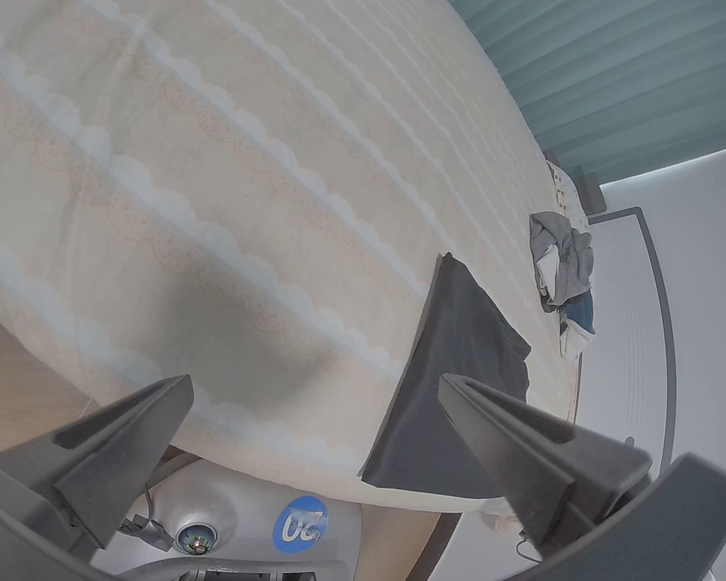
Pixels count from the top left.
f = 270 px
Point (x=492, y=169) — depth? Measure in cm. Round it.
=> That's 46cm.
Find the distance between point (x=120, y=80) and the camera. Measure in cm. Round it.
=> It's about 8cm away.
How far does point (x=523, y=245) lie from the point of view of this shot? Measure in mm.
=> It's roughly 535mm from the lens.
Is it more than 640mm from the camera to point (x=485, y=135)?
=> No.
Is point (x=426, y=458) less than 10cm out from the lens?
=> No.
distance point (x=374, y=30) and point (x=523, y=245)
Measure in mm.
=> About 487mm apart.
